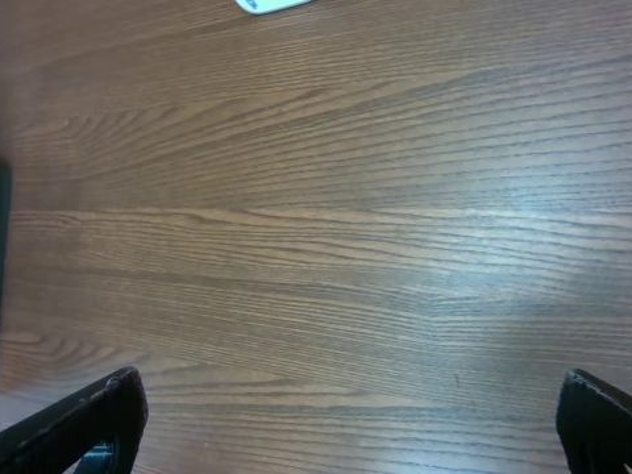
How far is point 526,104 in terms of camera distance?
33.7 cm

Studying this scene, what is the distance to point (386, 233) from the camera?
1.254 ft

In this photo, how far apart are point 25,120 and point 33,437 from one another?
0.697 metres

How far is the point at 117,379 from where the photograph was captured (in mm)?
89

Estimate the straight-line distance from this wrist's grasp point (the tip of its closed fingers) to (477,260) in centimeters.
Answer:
28.2

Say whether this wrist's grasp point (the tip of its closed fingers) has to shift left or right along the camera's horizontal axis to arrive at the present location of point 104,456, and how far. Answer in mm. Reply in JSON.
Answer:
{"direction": "left", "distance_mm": 48}

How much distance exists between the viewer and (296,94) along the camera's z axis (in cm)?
43.6

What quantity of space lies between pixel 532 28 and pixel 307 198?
24.6cm

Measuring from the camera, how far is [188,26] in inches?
19.99

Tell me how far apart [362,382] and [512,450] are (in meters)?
0.132

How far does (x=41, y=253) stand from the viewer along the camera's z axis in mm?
591

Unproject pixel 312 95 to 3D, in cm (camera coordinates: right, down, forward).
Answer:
(-0.2, -14.1, 42.7)

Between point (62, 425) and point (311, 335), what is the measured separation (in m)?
0.343

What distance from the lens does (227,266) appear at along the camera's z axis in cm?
45.7

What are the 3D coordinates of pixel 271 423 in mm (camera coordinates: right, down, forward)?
(-42, 181, 420)

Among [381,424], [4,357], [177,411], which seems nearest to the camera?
[381,424]

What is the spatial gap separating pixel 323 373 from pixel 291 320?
58 mm

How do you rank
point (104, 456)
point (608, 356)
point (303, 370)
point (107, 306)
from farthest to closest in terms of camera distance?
point (107, 306) > point (303, 370) > point (608, 356) > point (104, 456)

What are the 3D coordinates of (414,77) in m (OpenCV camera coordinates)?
(0.090, -0.146, 0.382)

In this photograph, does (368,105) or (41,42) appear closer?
(368,105)

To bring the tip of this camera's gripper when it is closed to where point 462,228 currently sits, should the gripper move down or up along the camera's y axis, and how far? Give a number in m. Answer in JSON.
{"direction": "up", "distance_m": 0.042}

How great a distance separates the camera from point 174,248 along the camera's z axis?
49.0cm

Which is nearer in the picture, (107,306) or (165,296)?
(165,296)

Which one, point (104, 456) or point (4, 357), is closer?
point (104, 456)

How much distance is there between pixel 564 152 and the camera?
32.2 cm

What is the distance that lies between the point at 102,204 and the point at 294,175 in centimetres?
27.0

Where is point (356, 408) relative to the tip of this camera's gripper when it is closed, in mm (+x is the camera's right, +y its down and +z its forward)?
(30, 120, 288)
